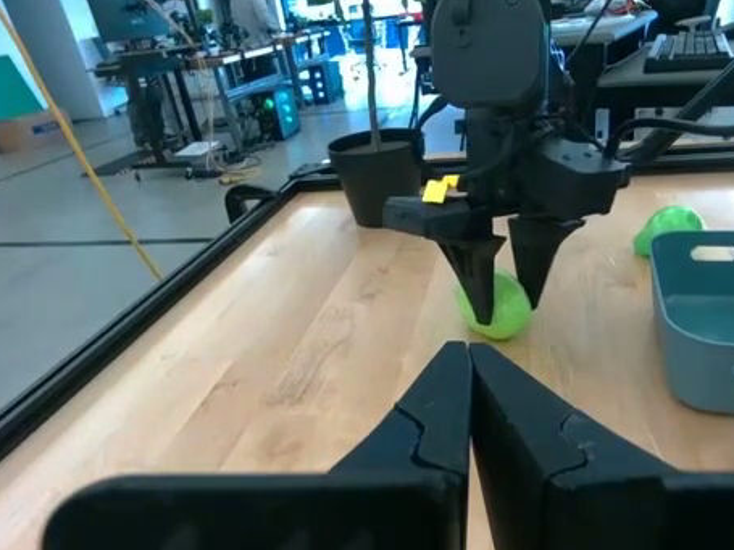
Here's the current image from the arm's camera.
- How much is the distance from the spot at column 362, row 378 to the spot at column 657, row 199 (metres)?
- Approx. 0.447 metres.
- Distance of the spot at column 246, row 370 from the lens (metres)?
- Approx. 0.428 metres.
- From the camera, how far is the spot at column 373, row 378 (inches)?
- Approx. 15.4 inches.
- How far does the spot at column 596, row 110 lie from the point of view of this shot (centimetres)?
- Approx. 107.0 centimetres.
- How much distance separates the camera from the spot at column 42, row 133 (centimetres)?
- Approx. 597.5 centimetres.
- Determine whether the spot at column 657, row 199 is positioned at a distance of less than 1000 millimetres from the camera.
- Yes.
